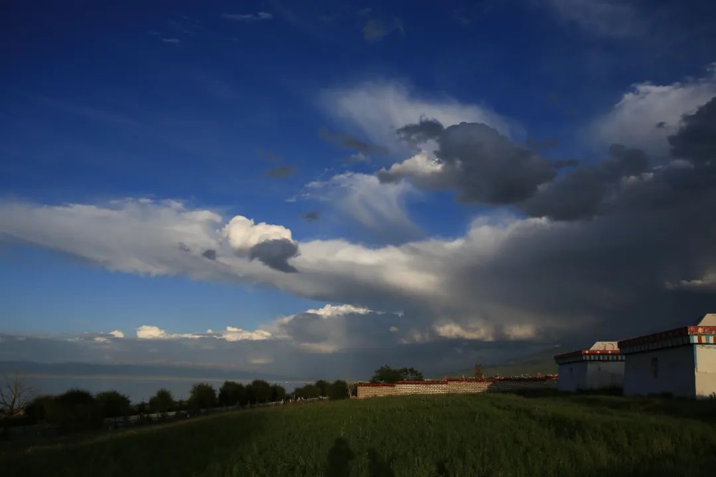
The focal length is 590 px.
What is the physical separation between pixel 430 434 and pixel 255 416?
1176cm

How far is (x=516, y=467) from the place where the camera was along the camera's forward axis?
12859 mm

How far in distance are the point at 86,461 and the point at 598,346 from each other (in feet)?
135

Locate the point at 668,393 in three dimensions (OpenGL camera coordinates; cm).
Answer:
(1522, -762, -2914)

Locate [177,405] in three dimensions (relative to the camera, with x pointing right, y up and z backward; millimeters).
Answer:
(-15579, -14379, -51281)

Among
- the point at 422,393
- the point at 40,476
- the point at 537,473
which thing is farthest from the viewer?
the point at 422,393

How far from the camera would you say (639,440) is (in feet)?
49.9

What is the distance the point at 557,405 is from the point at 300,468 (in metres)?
16.4

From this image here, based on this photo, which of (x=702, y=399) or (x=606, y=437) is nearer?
(x=606, y=437)

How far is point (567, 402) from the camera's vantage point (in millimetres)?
30234

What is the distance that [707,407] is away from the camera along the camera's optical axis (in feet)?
69.7

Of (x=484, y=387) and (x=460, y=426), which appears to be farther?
(x=484, y=387)

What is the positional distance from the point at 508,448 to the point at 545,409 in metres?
9.85

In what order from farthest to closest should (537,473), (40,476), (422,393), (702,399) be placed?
1. (422,393)
2. (702,399)
3. (40,476)
4. (537,473)

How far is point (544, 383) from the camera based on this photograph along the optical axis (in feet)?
184

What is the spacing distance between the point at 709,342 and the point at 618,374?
60.4 feet

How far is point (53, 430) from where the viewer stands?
123 ft

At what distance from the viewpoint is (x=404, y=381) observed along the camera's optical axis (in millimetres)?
50375

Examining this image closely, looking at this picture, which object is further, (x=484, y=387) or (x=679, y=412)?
(x=484, y=387)

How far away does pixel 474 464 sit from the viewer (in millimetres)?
13117

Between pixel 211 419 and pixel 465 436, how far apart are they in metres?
14.5

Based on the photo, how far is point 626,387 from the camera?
115 ft

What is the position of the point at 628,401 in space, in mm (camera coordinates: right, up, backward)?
(12403, -7484, -27234)
